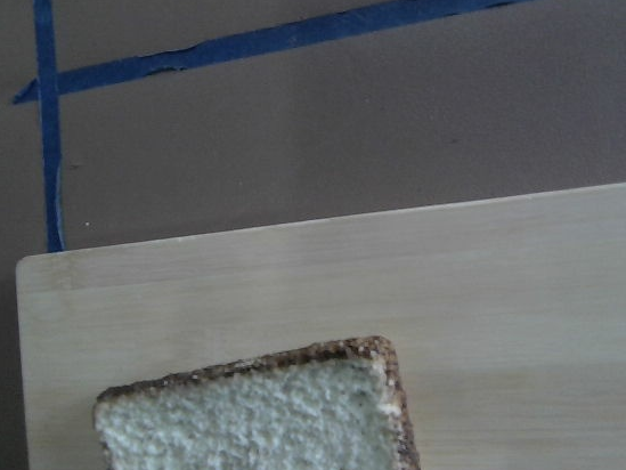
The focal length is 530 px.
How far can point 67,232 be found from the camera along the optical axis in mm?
234

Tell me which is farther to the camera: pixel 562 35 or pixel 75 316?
pixel 75 316

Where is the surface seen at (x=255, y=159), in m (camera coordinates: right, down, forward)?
(-0.023, -0.030, 0.212)

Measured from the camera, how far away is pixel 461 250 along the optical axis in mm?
174

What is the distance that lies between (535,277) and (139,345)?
0.145m

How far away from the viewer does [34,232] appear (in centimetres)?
23.9

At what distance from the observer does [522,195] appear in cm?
17.3

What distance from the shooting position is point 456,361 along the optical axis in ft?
0.562

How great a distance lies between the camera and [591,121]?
180 mm

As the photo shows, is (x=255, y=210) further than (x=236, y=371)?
Yes

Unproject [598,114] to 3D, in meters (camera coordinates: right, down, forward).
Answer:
(0.098, -0.041, 0.179)

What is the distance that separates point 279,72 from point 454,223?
0.093 m

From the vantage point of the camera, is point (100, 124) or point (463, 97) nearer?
point (463, 97)

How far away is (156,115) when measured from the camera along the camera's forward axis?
22.6 centimetres

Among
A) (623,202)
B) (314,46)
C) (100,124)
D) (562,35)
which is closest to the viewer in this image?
(623,202)

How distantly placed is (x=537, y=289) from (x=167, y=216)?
146 mm

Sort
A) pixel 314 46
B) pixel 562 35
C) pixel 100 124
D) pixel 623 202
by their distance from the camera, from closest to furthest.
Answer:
pixel 623 202, pixel 562 35, pixel 314 46, pixel 100 124

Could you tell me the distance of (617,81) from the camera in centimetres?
17.8

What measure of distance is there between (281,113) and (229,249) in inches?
2.30

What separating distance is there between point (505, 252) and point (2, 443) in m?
0.231

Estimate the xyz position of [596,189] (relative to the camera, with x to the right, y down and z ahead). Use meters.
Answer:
(0.090, -0.014, 0.165)

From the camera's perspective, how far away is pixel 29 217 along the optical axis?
240mm

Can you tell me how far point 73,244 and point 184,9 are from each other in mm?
112
